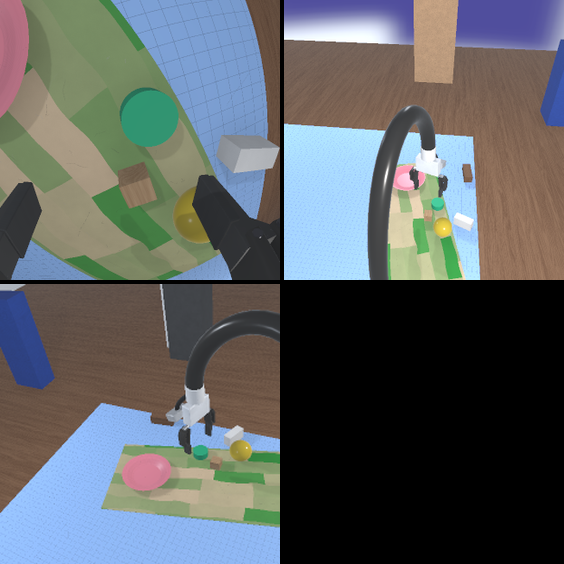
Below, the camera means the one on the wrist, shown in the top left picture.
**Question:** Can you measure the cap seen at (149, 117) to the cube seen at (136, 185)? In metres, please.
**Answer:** 0.062 m.

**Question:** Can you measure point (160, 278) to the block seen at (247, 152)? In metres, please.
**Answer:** 0.322 m.

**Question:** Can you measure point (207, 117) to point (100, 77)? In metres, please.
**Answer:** 0.114 m.

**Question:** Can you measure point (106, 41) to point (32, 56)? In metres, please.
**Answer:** 0.067 m.

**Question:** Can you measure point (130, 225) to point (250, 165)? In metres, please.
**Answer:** 0.162 m.

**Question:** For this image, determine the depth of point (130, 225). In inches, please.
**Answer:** 8.8 in.

